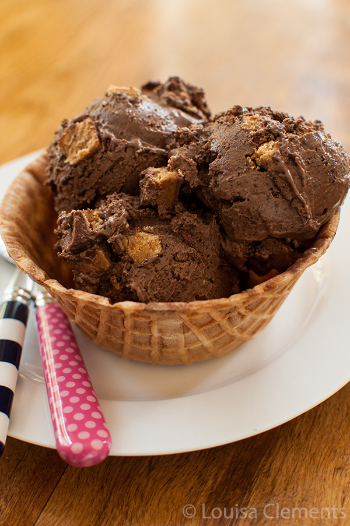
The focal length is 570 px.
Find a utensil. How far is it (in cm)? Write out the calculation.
Position in the image: (70, 388)
Edge pixels: (38, 285), (89, 465)
Apparent size = sqrt((89 - 38)**2 + (465 - 285)**2) = 187 px
Actual size ~ 5.4 cm
Distance = focal length * actual size / apparent size = 570 * 5.4 / 187 = 16.5 cm
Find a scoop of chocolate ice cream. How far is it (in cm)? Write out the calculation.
Position in the image: (144, 253)
Edge pixels: (58, 236), (237, 274)
Apparent size = sqrt((237 - 58)**2 + (274 - 236)**2) = 183 px
Actual size ~ 5.8 cm
Distance = focal length * actual size / apparent size = 570 * 5.8 / 183 = 18.1 cm
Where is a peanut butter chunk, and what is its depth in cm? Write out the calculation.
Position in the image: (160, 189)
Edge pixels: (160, 168), (160, 215)
Apparent size = 215 - 168 = 47 px
Actual size ~ 1.5 cm
Distance = focal length * actual size / apparent size = 570 * 1.5 / 47 = 18.2 cm
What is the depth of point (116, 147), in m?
0.197
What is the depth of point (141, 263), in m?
0.178
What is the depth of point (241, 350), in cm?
19.6
